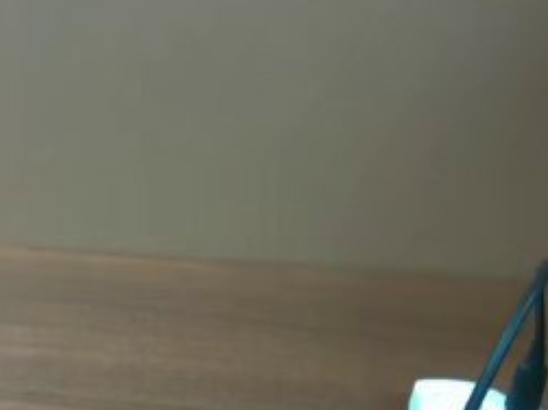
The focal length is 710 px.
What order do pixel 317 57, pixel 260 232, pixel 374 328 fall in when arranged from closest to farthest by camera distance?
1. pixel 374 328
2. pixel 317 57
3. pixel 260 232

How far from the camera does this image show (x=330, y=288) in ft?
1.98

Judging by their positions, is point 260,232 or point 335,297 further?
point 260,232

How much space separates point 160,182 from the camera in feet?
2.00

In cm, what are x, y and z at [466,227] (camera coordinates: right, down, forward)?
(16.1, 2.2, 64.1)

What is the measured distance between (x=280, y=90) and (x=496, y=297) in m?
0.25

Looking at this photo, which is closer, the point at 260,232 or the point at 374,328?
the point at 374,328

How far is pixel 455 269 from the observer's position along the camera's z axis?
0.65 m

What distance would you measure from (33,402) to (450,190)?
387 millimetres

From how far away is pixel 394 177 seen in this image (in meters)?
0.62

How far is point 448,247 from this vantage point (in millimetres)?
647

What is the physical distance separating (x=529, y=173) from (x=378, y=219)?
12.5cm

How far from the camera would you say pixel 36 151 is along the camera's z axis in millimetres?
596

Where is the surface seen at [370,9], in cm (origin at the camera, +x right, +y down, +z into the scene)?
(7.0, -14.7, 57.3)

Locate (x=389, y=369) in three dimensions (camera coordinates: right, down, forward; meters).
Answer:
(0.077, 0.113, 0.493)

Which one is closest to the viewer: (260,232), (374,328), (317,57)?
(374,328)

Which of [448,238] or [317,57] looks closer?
[317,57]

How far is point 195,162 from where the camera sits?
60.7 cm

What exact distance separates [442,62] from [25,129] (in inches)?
13.46

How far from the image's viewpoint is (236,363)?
1.574ft

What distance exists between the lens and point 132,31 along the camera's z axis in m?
0.57

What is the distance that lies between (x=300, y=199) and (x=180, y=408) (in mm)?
251
